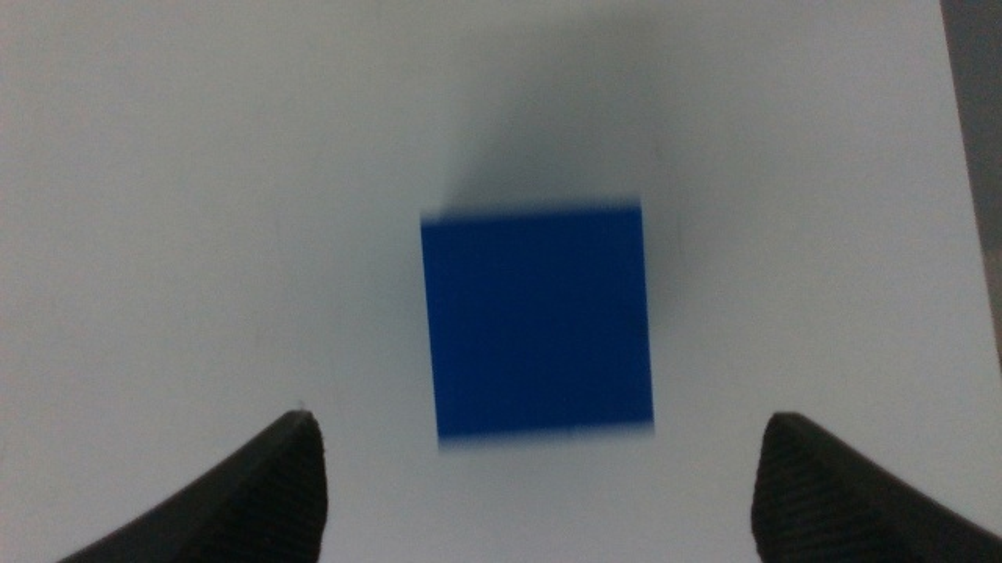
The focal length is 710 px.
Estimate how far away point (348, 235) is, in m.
0.205
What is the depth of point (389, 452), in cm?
21.0
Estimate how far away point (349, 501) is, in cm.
21.1
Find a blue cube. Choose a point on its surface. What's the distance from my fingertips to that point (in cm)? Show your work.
Where the fingertips would meet: pixel (534, 475), depth ≈ 11.9 cm
Blue cube: pixel (534, 274), depth ≈ 15.1 cm
Ahead = object depth − fingertip depth = 15.1 − 11.9 = 3.2 cm
Right of the fingertips ≈ 0.2 cm
Down from the fingertips ≈ -3.4 cm
Straight-line distance = √(ahead² + right² + down²) = √(3.2² + 0.2² + (-3.4)²) = 4.7 cm
